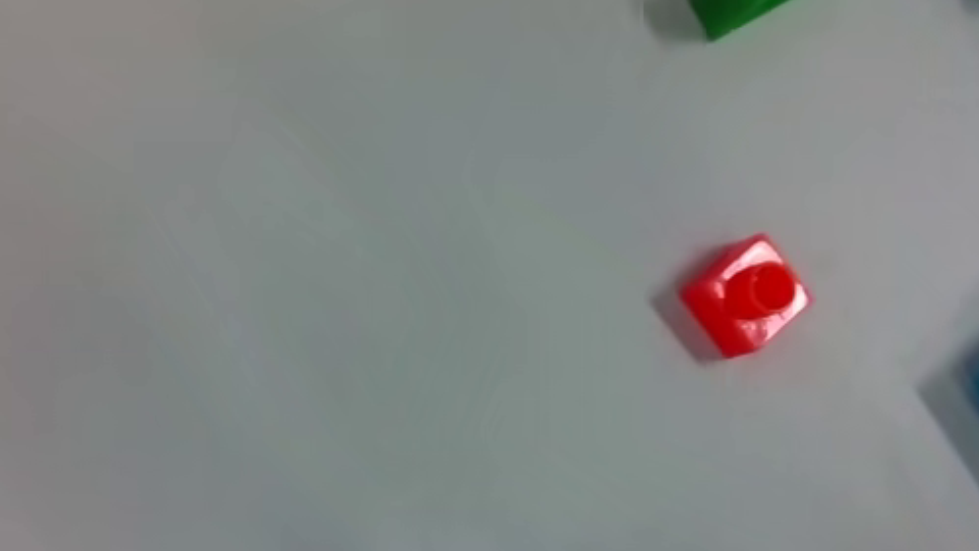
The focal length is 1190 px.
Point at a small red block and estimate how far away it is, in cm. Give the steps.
Location: (748, 295)
Endpoints: (704, 327), (787, 264)
Span in the image = √((787 - 704)² + (327 - 264)²) = 104 px
Actual span ≈ 1.9 cm
Depth = focal length · actual span / span in the image = 1190 · 1.9 / 104 = 21.7 cm
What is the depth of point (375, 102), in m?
0.213
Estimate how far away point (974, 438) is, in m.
0.233
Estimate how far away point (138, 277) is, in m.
0.200
